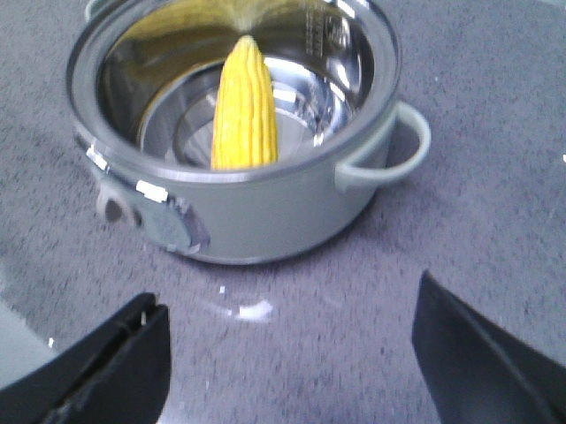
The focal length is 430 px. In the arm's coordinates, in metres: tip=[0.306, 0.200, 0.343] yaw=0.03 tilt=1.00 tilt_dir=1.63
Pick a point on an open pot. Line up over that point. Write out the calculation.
Open pot: at (274, 212)
Spot straight below the gripper: below the image
Gap right in the image ≈ -0.014 m
Gap up in the image ≈ 0.117 m
Image right, in the arm's axes = (cos(yaw), sin(yaw)) = (cos(0.03), sin(0.03)) = (1.000, 0.030)
Image up, in the arm's axes = (-sin(yaw), cos(yaw)) = (-0.030, 1.000)
Move = gap right × image right + gap up × image up = -0.014 × (1.000, 0.030) + 0.117 × (-0.030, 1.000) = (-0.018, 0.117) m
New position = tip + move = (0.306, 0.200) + (-0.018, 0.117) = (0.288, 0.317) m
Distance to move = √((-0.018)² + 0.117²) = 0.118 m
Lined up before moving (within 0.02 m)? 0.118 ≥ 0.02, so no
